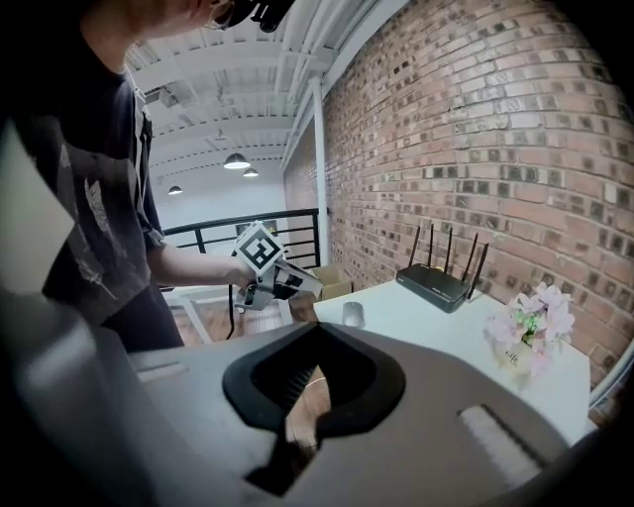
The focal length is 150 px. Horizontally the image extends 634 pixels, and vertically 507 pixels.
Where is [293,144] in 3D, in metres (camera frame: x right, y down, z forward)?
(-0.651, -2.466, 3.092)

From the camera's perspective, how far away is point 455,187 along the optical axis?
0.471 m

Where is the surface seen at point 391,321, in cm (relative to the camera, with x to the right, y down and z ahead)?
(20.1, 20.9, 38.0)

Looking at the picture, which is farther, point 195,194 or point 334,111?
point 195,194

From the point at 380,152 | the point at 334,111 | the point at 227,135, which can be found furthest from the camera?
the point at 227,135

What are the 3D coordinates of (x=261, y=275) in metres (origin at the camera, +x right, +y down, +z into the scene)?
(-0.103, 0.047, 0.243)

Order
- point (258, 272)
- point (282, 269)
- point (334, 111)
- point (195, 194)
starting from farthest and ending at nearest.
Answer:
point (195, 194), point (334, 111), point (282, 269), point (258, 272)

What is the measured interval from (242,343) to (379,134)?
3.799 ft

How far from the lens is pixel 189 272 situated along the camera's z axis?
0.794ft

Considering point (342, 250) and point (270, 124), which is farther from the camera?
point (270, 124)

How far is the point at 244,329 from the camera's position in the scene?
123.4 centimetres

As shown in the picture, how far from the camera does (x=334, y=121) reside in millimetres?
1294

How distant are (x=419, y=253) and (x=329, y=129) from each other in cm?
160.7

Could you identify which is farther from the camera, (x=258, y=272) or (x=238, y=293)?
(x=238, y=293)

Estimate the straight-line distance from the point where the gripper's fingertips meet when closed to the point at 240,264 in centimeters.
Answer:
21.6

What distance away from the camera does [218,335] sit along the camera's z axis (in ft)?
3.712

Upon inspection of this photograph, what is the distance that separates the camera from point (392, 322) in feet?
1.234

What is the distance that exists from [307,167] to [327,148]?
2.980ft

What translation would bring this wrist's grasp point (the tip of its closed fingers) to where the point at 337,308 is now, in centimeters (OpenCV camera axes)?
(5.8, 14.0, 35.1)

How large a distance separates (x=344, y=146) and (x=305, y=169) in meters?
1.464

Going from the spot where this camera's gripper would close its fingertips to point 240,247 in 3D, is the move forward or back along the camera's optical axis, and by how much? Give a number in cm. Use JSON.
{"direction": "forward", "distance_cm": 12.6}

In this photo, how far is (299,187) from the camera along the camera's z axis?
3110 mm

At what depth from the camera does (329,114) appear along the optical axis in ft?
4.446

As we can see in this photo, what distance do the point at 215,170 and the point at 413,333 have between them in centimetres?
602.0

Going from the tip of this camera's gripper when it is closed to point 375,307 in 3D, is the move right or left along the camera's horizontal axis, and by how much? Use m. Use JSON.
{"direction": "right", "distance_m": 0.181}

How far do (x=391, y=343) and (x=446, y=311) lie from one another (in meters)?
0.469

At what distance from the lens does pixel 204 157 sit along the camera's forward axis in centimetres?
365.4
